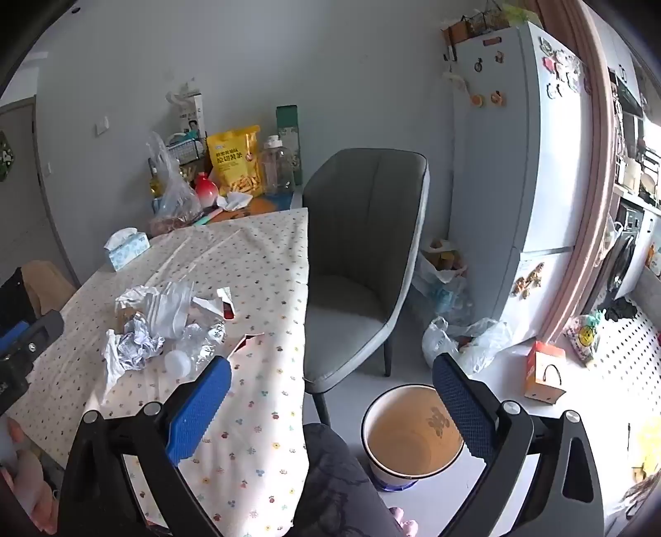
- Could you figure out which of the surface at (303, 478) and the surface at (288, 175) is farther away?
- The surface at (288, 175)
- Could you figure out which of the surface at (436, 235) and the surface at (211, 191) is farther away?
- The surface at (436, 235)
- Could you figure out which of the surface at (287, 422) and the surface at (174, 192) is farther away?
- The surface at (174, 192)
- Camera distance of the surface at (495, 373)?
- 37.9 inches
